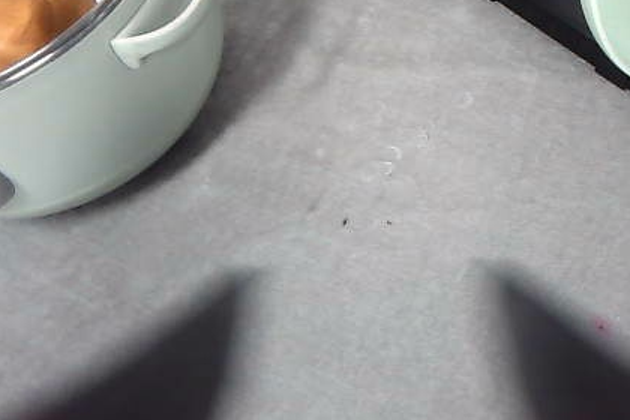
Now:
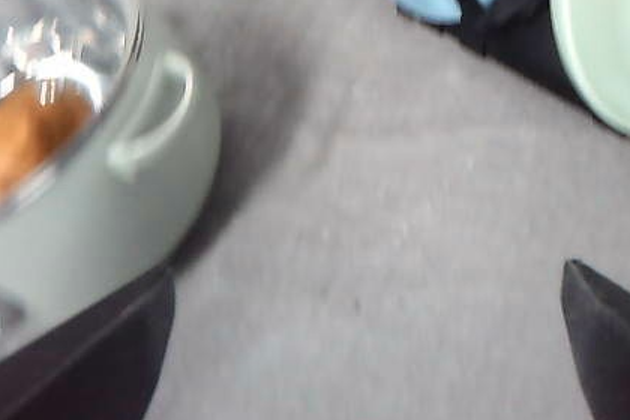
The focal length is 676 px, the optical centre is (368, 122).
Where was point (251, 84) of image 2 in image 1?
[256, 2]
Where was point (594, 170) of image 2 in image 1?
[591, 117]
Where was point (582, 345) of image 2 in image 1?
on the gripper
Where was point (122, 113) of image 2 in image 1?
[130, 1]
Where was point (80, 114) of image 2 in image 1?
[83, 7]
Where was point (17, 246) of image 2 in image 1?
[14, 120]
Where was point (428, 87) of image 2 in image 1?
[434, 23]
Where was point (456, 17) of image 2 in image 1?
out of view
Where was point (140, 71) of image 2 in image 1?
out of view
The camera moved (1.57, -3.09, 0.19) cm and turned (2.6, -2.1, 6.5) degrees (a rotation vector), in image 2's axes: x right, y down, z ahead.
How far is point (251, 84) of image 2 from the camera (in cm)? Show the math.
Match in image 1: (256, 2)
Lens distortion: small
Without the rotation = (256, 2) rotated by (-2.6, 2.1, -6.5) degrees = (271, 46)
Disparity in y = 46 - 84 = -38 px
Pixels from centre = 46 - 122 = -76 px
Depth = (focal length * move down - pixels from centre * move ahead) / disparity = (676 * (-3.09) - (-76) * 0.19) / (-38) = (-2088.84 - (-14.44)) / (-38) = -2074.4 / (-38) = 54.6 cm
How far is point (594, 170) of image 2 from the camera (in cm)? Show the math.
Match in image 1: (591, 117)
Lens distortion: small
Without the rotation = (591, 117) rotated by (-2.6, 2.1, -6.5) degrees = (618, 121)
Disparity in y = 121 - 170 = -49 px
Pixels from centre = 121 - 122 = -1 px
Depth = (focal length * move down - pixels from centre * move ahead) / disparity = (676 * (-3.09) - (-1) * 0.19) / (-49) = (-2088.84 - (-0.19)) / (-49) = -2088.65 / (-49) = 42.6 cm
